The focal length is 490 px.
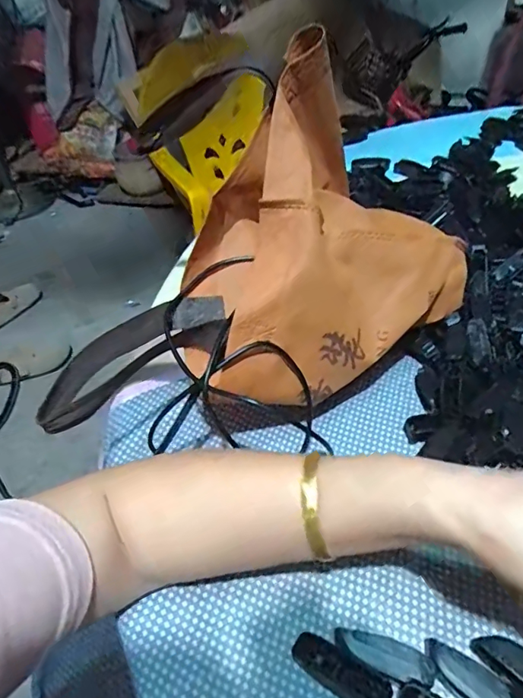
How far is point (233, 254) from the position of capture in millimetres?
367

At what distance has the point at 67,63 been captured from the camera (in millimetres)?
2132

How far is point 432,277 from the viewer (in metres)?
0.390

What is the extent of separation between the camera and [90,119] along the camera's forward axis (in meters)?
2.543

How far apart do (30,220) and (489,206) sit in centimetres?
251.8

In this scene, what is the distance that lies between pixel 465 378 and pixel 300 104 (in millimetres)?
241

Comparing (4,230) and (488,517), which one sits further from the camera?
(4,230)

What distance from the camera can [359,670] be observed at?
10.63 inches

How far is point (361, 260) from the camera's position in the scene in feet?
1.213

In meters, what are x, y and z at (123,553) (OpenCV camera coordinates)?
(-0.082, 0.122, 0.290)

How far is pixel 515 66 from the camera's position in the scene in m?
1.635

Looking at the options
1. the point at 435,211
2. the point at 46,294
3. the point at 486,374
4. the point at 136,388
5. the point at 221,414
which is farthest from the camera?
the point at 46,294

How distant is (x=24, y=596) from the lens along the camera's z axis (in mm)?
228

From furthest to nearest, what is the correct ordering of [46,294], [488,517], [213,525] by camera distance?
[46,294], [213,525], [488,517]

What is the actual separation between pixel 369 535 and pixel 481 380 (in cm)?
18.9

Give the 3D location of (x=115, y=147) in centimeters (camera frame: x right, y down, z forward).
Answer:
(-79.5, -109.2, 265.0)

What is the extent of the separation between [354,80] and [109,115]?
127.4cm

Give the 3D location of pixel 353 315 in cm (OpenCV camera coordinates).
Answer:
(6.8, -2.4, 36.1)

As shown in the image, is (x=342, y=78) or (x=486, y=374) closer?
(x=486, y=374)

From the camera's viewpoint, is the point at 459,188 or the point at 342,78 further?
the point at 342,78

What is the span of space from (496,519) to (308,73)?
312 mm

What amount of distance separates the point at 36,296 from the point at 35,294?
1.3cm

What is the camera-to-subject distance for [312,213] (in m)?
0.323
